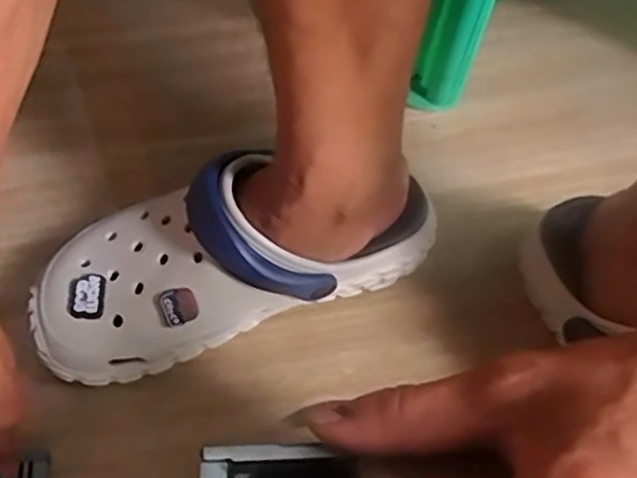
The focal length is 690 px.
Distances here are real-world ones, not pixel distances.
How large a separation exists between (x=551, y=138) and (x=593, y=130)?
0.109 feet

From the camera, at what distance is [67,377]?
408 millimetres

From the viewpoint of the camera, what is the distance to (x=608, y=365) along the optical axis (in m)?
0.198

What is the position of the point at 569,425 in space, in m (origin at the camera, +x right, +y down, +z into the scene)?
(0.067, 0.050, 0.183)

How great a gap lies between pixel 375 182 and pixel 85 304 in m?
0.182

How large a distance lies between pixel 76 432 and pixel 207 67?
0.351 metres

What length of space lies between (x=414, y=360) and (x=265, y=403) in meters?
0.104

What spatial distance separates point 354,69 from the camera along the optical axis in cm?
32.3

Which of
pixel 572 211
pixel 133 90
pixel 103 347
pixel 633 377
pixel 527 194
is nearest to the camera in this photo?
pixel 633 377

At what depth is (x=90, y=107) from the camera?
0.618 metres

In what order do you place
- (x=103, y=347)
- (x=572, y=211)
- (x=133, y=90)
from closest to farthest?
(x=103, y=347), (x=572, y=211), (x=133, y=90)

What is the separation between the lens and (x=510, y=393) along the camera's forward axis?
0.661 ft

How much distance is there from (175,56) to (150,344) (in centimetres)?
33.6

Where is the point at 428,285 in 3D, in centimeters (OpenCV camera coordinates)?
(7.8, 3.5, 49.6)

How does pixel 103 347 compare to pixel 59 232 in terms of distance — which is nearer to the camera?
pixel 103 347

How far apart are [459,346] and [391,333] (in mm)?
45

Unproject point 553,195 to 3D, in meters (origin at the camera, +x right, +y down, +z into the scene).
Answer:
(0.183, -0.031, 0.562)

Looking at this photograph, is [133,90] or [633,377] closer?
[633,377]

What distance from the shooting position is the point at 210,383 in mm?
438

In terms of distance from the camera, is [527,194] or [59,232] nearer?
[59,232]

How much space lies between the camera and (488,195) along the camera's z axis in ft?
1.824

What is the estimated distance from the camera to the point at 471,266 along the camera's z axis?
506 mm

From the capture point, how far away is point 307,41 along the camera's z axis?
0.311m
